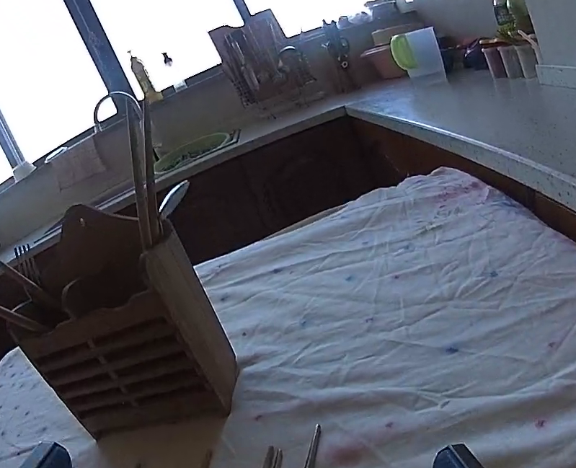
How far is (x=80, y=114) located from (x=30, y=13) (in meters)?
0.625

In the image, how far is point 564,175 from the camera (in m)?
0.355

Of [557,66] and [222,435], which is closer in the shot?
[222,435]

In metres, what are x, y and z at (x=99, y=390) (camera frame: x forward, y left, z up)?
(0.316, 0.151, -0.121)

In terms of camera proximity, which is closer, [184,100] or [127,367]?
[127,367]

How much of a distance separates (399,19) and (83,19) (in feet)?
4.618

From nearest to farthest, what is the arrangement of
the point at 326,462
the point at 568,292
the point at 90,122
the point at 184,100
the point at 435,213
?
1. the point at 326,462
2. the point at 568,292
3. the point at 435,213
4. the point at 184,100
5. the point at 90,122

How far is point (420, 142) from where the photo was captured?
76.9cm

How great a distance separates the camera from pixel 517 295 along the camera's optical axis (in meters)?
0.317

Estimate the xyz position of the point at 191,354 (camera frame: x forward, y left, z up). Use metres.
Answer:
(0.296, 0.067, -0.083)

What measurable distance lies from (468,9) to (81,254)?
1452 millimetres

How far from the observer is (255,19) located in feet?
5.375

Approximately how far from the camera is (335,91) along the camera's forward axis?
167.5 centimetres

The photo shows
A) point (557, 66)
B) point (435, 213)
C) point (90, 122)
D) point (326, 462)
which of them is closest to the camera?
point (326, 462)

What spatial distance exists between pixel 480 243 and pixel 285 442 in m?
0.268

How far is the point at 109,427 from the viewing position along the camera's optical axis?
13.15 inches

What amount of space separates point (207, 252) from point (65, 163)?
0.902 meters

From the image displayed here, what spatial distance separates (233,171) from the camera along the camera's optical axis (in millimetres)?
1341

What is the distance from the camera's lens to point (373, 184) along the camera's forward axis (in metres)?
1.367

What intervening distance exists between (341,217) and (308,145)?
792 mm

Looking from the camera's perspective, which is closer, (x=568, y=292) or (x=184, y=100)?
(x=568, y=292)

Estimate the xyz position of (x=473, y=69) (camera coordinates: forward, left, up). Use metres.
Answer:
(1.207, -0.560, 0.518)

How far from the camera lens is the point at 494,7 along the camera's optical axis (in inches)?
40.41
